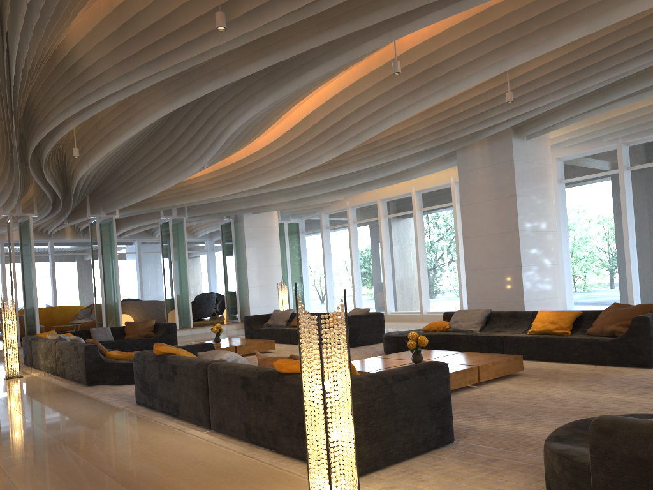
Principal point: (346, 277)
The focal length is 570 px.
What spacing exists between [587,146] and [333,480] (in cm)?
1067

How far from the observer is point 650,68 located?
737cm

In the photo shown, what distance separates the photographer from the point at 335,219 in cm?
1813

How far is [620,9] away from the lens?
17.8 ft

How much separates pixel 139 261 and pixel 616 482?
2267 centimetres

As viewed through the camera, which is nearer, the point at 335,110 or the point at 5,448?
the point at 5,448

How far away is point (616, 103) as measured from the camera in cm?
849

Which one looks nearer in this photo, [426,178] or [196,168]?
[196,168]

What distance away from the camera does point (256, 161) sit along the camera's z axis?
12.0m

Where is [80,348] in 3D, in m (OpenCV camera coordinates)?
(-3.68, 0.98, 7.84)

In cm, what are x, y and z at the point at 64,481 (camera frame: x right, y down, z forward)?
(-186, 135, 375)

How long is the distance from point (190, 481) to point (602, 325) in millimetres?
5327

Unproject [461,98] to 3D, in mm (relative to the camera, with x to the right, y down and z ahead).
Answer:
(1781, -2766, 8737)

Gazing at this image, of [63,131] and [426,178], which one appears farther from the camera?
[426,178]

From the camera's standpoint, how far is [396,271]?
1612cm

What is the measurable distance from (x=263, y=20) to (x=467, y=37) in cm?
261

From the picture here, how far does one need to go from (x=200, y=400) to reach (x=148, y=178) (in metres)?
8.70

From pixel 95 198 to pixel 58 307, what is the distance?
201 inches

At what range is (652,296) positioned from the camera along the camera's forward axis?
10.8 meters

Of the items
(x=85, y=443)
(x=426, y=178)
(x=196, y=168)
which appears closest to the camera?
(x=85, y=443)

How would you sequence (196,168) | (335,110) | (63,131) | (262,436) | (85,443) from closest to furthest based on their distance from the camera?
1. (262,436)
2. (85,443)
3. (63,131)
4. (335,110)
5. (196,168)

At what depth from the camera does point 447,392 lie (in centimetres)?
387

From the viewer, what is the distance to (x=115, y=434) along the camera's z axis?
4959 mm
